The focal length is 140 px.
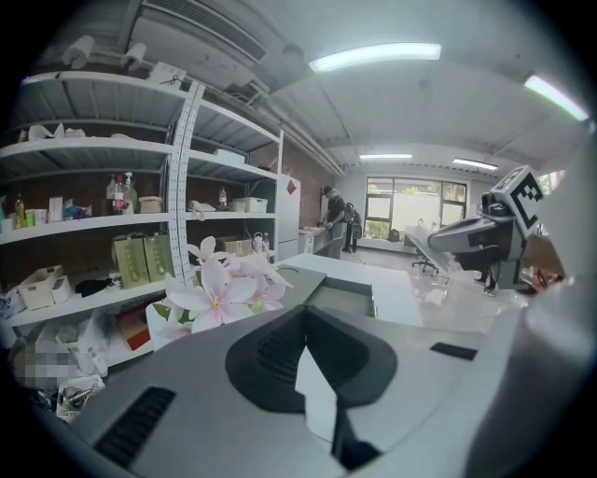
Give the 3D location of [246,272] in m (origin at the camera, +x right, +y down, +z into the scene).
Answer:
(-0.067, 0.041, 0.166)

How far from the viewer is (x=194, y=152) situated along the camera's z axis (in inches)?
28.13

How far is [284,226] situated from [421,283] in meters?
2.576

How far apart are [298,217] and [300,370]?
188.9 centimetres

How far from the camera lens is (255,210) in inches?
52.65

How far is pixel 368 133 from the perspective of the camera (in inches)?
95.58

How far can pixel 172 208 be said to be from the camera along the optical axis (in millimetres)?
670

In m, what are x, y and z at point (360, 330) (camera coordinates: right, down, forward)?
(0.033, 0.050, 0.066)

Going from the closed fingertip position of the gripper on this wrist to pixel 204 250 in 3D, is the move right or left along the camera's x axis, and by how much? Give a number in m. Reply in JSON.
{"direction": "left", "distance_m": 0.139}

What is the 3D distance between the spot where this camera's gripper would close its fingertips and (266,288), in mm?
72

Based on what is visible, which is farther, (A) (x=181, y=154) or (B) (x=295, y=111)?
(B) (x=295, y=111)

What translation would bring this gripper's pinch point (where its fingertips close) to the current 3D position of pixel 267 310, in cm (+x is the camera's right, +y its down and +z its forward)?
(-4.4, 2.5, 3.2)

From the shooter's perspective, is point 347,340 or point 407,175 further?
point 407,175

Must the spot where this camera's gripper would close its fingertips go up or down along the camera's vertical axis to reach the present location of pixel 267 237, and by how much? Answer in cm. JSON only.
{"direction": "up", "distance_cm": 6.7}

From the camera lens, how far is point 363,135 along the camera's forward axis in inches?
100.33

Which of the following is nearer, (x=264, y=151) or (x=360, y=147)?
(x=264, y=151)

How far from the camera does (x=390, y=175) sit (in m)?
3.988

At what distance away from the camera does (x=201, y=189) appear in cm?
131.2

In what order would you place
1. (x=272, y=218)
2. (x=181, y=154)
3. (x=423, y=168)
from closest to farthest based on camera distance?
1. (x=181, y=154)
2. (x=272, y=218)
3. (x=423, y=168)

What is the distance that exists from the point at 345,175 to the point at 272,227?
4066 millimetres

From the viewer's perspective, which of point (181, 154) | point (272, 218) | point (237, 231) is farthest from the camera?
point (237, 231)

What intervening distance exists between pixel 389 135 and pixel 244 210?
10.583 ft

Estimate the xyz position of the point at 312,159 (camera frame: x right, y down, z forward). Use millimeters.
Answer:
(284, -2001, 3258)

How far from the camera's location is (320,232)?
112.33 inches

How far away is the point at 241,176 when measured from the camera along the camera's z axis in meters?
1.380

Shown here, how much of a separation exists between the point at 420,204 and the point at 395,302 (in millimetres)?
5002

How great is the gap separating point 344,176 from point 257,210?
4.214 meters
